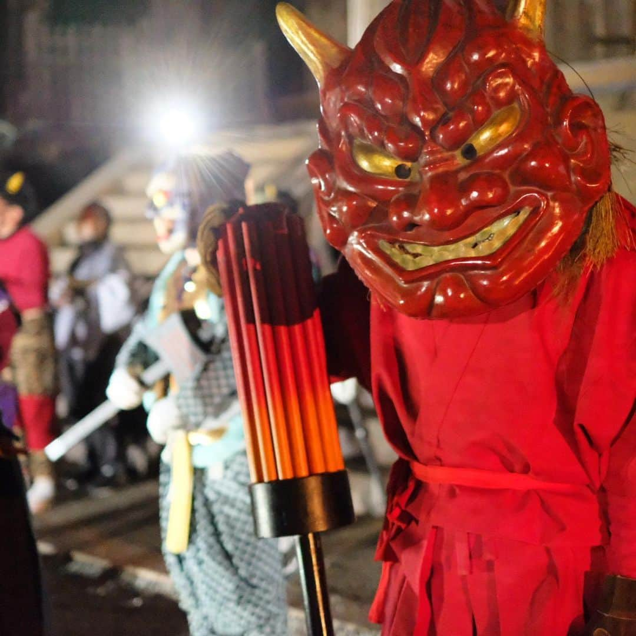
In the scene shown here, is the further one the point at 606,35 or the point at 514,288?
the point at 606,35

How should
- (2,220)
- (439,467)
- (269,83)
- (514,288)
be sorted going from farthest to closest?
1. (269,83)
2. (2,220)
3. (439,467)
4. (514,288)

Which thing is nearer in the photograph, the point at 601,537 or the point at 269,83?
the point at 601,537

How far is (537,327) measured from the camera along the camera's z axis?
53.4 inches

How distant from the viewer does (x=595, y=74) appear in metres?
4.12

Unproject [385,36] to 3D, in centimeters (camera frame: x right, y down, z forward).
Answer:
(11, -48, 130)

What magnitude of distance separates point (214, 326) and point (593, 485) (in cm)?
127

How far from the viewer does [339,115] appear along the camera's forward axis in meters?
1.33

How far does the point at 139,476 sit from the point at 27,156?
486cm

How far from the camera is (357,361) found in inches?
66.5

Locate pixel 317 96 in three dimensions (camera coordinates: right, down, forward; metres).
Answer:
(-0.01, -2.42, 8.39)

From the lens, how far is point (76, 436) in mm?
3662

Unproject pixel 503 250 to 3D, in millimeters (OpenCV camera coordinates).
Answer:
(294, -107, 1216)

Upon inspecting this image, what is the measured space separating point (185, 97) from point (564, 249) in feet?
29.3

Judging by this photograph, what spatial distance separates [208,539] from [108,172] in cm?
629

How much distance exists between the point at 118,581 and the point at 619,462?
319cm

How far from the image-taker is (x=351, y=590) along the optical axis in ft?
11.6

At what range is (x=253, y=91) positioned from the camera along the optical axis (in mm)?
9148

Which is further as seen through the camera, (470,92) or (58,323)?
(58,323)

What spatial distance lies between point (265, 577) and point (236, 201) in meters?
1.15

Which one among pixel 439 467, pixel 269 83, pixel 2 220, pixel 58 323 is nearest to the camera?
pixel 439 467

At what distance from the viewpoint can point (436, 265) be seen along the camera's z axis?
4.09 ft

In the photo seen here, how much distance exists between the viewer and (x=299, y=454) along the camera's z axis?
1551 millimetres
